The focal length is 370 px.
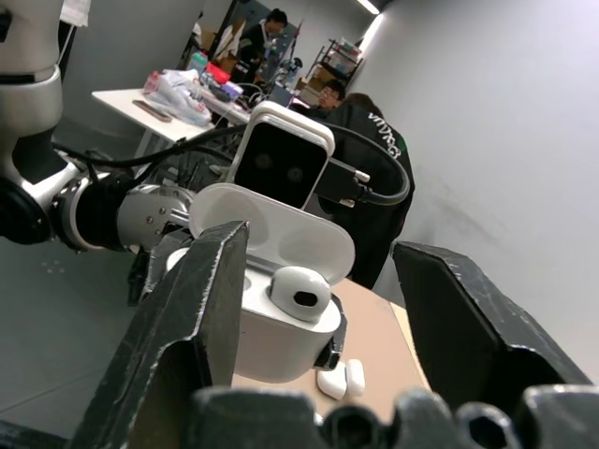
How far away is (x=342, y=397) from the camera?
1.364 ft

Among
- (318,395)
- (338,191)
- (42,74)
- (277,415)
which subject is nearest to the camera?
(277,415)

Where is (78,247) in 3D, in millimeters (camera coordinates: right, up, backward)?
(-178, -19, -302)

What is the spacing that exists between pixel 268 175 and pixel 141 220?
135mm

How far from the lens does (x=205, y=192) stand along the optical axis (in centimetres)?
17.3

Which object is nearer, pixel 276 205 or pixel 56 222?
pixel 276 205

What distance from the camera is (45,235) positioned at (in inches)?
11.47

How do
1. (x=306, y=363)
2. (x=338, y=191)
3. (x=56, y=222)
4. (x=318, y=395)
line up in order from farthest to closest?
(x=318, y=395) → (x=56, y=222) → (x=338, y=191) → (x=306, y=363)

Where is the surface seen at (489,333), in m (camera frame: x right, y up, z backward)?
(0.033, -0.018, -0.061)

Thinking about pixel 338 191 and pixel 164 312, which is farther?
pixel 338 191

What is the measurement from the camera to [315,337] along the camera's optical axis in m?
0.139

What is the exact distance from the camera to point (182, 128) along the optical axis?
5.356ft

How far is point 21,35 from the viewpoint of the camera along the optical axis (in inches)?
8.55

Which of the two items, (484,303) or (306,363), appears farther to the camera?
(306,363)

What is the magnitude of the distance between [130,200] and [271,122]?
0.154 m

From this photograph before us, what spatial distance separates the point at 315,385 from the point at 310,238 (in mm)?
308

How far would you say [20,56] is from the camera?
223mm

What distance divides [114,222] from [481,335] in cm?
27.9

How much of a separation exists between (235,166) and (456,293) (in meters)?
0.139

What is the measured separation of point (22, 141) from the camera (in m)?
0.255

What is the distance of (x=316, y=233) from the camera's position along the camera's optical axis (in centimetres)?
16.6

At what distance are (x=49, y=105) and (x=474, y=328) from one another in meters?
0.295

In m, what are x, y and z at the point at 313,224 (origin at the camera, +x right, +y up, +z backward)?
(0.009, 0.000, -0.168)
